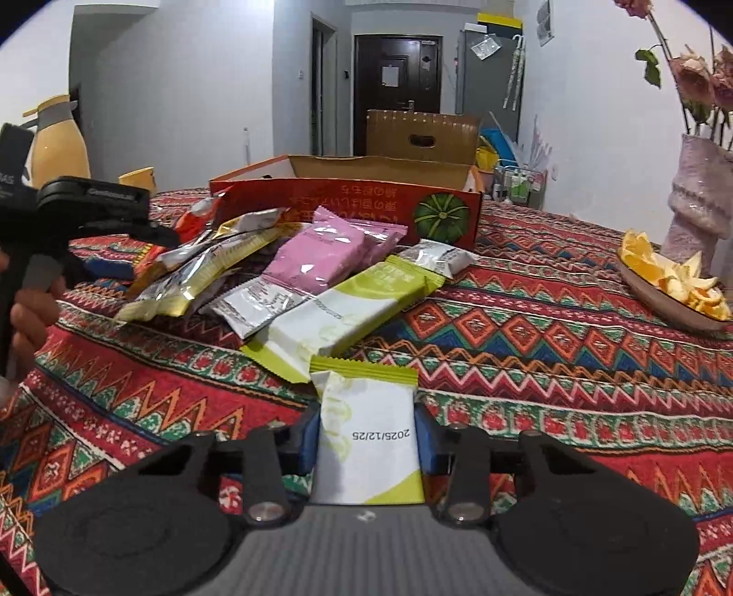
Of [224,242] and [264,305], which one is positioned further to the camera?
[224,242]

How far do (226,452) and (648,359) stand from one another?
0.297m

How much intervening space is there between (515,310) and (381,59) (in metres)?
4.851

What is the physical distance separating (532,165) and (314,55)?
2.559 meters

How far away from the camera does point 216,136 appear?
2.454m

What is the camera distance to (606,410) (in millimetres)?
172

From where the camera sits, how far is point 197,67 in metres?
2.049

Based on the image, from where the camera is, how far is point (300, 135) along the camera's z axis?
9.548ft

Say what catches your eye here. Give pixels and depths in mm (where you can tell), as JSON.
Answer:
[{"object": "red box", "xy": [348, 206], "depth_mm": 350}, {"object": "yellow jug", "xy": [55, 142]}, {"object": "pink packet", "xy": [330, 248], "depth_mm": 271}, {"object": "long green-and-white packet", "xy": [348, 307], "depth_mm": 222}, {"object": "small green-and-white snack packet", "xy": [367, 408], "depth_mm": 128}, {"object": "vase", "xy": [697, 197]}]

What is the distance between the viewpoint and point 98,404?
0.543 feet

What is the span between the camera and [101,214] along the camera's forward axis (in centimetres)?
17.2

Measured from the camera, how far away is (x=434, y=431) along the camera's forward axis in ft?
0.332

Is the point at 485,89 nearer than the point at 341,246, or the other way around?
the point at 341,246

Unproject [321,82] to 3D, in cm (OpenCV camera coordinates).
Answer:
(-52.6, -279.7, 305.5)

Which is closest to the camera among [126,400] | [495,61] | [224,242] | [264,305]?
[126,400]

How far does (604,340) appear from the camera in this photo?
0.754ft

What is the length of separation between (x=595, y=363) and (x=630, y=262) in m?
0.191

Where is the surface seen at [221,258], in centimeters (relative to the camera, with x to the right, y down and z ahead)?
(-11.6, -5.8, 24.9)
